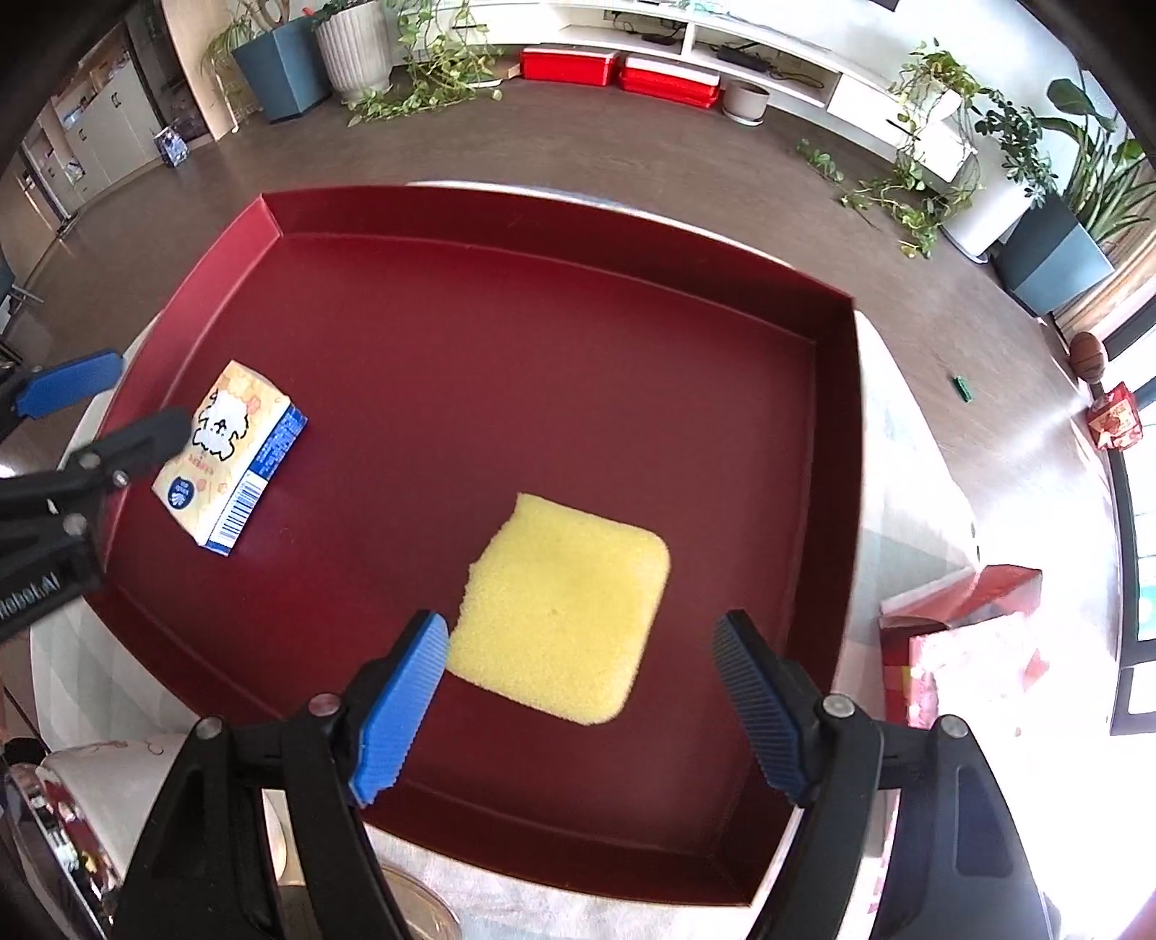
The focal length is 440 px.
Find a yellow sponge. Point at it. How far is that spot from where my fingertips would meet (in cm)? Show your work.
Where the fingertips would meet: at (583, 624), depth ~ 12.9 cm
Yellow sponge: at (564, 606), depth ~ 13.5 cm
Forward = object depth - fingertip depth = 13.5 - 12.9 = 0.6 cm
Right of the fingertips ~ -0.6 cm
Down from the fingertips ~ -0.4 cm
Distance = sqrt(forward**2 + right**2 + down**2) = sqrt(0.6**2 + (-0.6)**2 + (-0.4)**2) = 0.9 cm
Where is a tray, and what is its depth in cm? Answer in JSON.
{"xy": [564, 304], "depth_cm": 19.8}
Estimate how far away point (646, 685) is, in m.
0.152
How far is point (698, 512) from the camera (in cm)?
17.2
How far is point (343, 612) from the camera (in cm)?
15.3
